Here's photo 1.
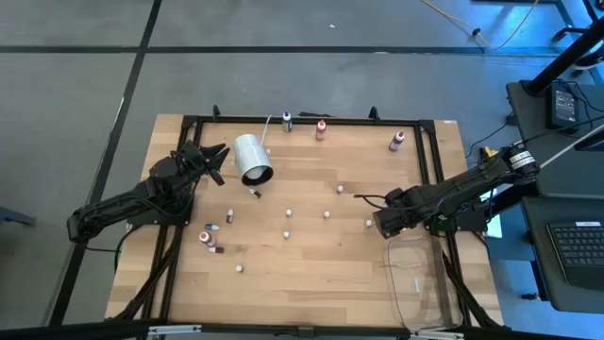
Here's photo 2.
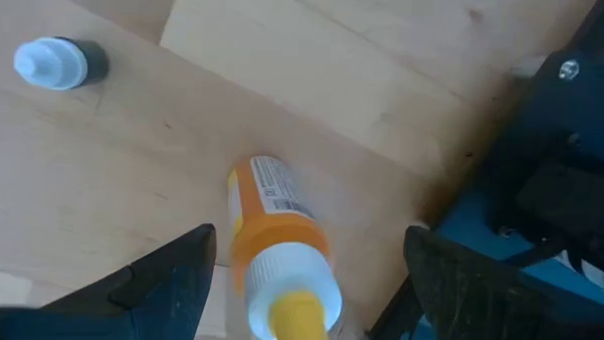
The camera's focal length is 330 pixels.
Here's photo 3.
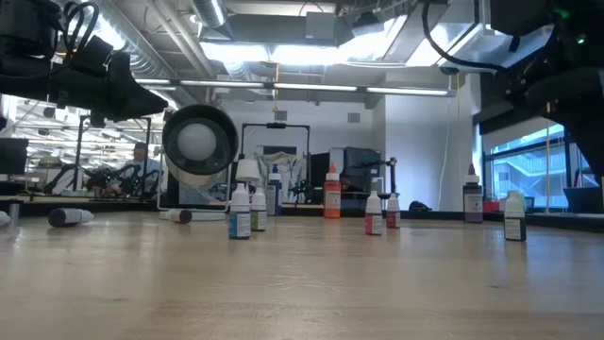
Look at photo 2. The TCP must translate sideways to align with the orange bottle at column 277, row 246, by 0.011 meters to the left.
